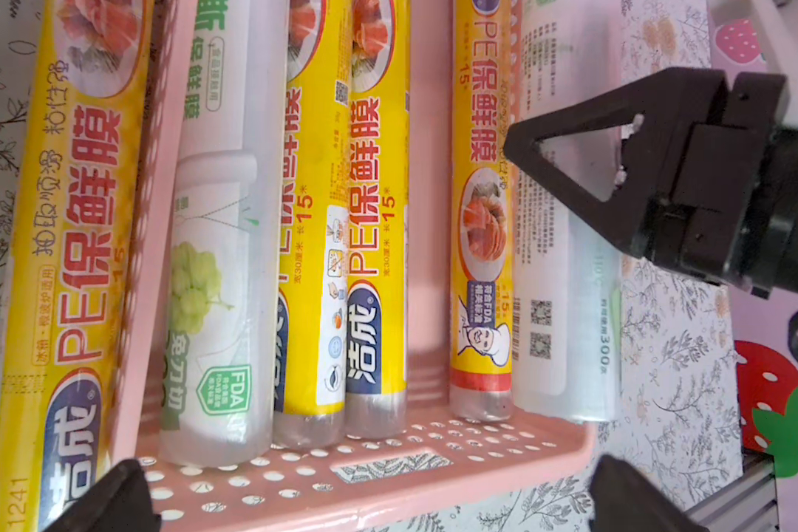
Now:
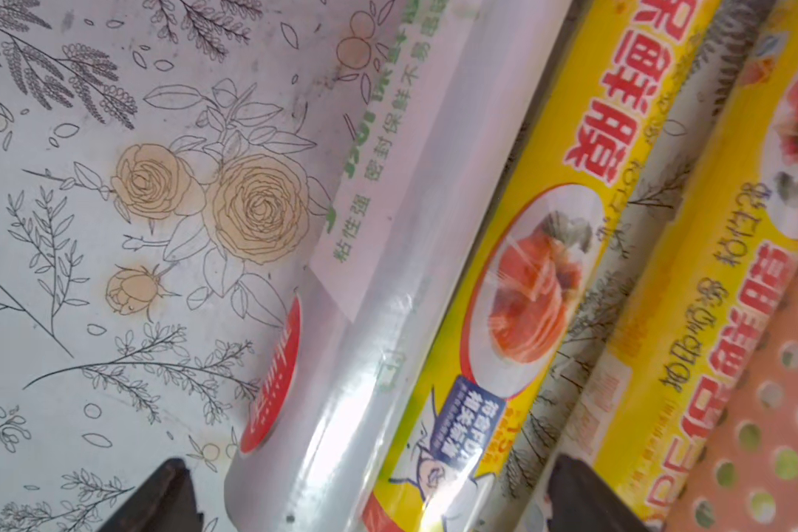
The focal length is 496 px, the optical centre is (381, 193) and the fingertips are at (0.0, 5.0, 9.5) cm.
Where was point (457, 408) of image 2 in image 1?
out of view
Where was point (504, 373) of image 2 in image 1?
out of view
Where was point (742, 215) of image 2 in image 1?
[54, 90]
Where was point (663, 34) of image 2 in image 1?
out of view
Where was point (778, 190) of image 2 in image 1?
[73, 62]
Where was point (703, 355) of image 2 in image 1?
[59, 214]
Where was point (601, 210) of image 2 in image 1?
out of view
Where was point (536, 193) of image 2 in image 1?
out of view
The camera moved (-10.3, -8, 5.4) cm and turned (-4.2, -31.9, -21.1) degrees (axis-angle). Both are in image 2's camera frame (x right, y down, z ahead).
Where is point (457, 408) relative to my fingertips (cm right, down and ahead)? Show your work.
Match in image 1: out of view, so can't triangulate
Depth by eye ≈ 16.0 cm
Right of the camera ≈ 2.5 cm
Down from the camera ≈ 6.5 cm
From the fingertips = (right, down, depth) - fingertips = (2.5, 6.5, 16.0) - (0.0, 5.0, 9.5) = (2.5, 1.5, 6.5) cm
Would the fingertips close on that exact spot? no
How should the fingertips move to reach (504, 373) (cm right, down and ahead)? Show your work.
Match in image 1: out of view, so can't triangulate
Depth by eye ≈ 15.7 cm
Right of the camera ≈ 3.9 cm
Down from the camera ≈ 5.3 cm
From the fingertips = (right, down, depth) - fingertips = (3.9, 5.3, 15.7) - (0.0, 5.0, 9.5) = (3.9, 0.3, 6.2) cm
Would the fingertips close on that exact spot? no
